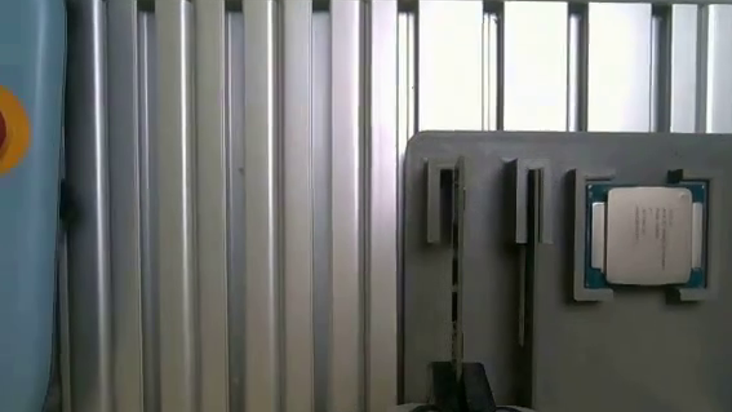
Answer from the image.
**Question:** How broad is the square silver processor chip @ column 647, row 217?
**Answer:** 3.7 cm

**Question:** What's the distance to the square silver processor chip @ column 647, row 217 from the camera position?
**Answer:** 21.6 cm

